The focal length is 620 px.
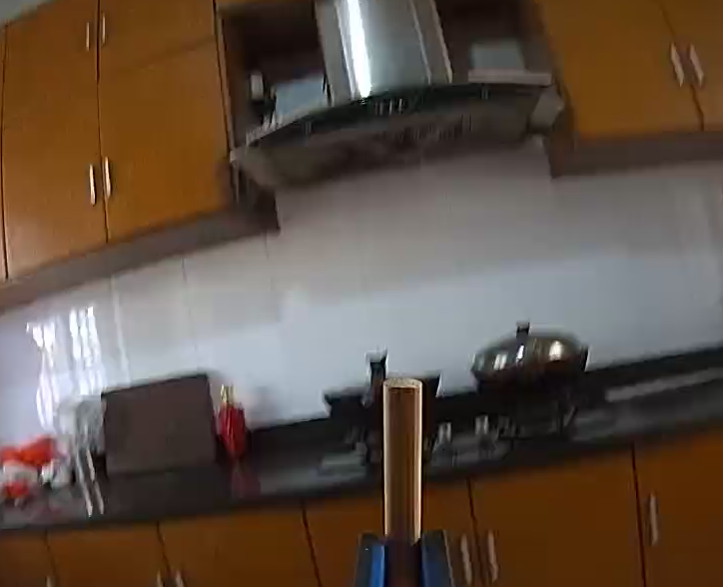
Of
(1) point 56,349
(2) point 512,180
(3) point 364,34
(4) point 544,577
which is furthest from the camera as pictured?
(1) point 56,349

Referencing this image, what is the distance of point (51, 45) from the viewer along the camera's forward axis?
1804 millimetres

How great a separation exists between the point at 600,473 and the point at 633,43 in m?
1.179

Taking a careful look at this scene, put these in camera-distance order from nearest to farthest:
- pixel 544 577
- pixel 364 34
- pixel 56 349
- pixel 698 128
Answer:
pixel 544 577 < pixel 698 128 < pixel 364 34 < pixel 56 349

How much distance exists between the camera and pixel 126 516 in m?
1.409

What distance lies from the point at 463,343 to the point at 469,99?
759mm

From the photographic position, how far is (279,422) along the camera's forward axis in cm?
194.9

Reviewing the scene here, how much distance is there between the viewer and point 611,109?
1.523m

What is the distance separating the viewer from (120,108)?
5.668ft

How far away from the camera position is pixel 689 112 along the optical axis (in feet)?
4.892

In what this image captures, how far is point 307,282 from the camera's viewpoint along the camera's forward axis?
6.508 feet

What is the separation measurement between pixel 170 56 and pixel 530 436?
4.857 feet

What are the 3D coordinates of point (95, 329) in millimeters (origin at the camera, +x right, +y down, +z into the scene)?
(-967, 104, 2099)

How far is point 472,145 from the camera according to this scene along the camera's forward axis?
1.867 meters

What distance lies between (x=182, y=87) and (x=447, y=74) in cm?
76.0

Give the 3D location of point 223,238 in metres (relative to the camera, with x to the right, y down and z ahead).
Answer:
(-0.439, -0.184, 1.937)

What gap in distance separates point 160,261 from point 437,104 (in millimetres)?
1073

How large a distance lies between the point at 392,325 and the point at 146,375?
2.861 ft

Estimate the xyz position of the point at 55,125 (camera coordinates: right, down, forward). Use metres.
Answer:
(-0.977, -0.571, 1.764)

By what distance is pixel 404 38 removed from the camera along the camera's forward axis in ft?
5.518

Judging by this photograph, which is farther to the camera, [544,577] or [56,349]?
[56,349]

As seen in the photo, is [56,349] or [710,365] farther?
[56,349]

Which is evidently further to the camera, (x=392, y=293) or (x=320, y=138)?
(x=392, y=293)
